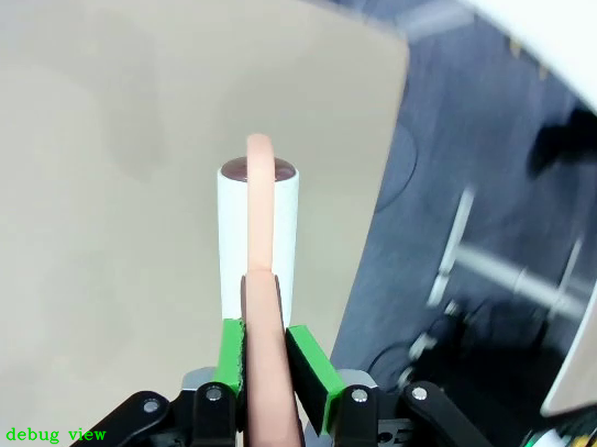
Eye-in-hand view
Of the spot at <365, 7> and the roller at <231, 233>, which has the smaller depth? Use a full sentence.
Of the spot at <365, 7> and the roller at <231, 233>, the one in front from the camera's view is the roller at <231, 233>.

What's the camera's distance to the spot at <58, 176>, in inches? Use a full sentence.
The range from the camera to the spot at <58, 176> is 13.2 inches.

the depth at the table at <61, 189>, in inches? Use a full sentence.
The camera is separated from the table at <61, 189> by 13.3 inches.

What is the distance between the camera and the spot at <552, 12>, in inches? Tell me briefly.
The spot at <552, 12> is at a depth of 19.7 inches.

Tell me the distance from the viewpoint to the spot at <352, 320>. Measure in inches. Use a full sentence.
The z-distance from the camera to the spot at <352, 320> is 56.3 inches.

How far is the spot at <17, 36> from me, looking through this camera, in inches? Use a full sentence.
From where the picture was taken, the spot at <17, 36> is about 11.4 inches away.

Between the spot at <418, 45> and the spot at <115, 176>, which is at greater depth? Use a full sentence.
Between the spot at <418, 45> and the spot at <115, 176>, the one lying at greater depth is the spot at <418, 45>.

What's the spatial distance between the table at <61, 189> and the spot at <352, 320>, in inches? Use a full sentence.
The distance of the table at <61, 189> from the spot at <352, 320> is about 48.7 inches.

